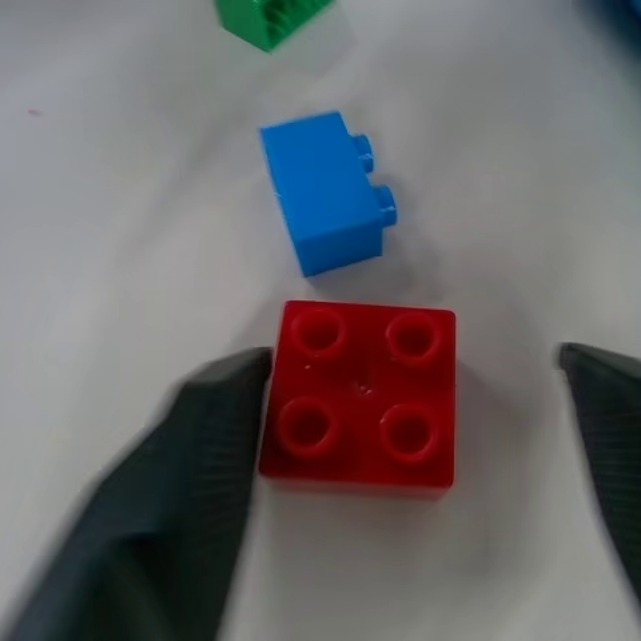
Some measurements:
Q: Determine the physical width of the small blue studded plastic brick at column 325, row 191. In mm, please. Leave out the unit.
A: 20
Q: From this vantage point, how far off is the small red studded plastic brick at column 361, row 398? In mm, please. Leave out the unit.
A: 91
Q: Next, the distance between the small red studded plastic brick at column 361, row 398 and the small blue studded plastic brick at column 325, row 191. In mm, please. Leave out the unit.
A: 46
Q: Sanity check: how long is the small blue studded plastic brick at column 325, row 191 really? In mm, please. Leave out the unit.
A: 34
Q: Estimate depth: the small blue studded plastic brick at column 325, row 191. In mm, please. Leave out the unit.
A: 112
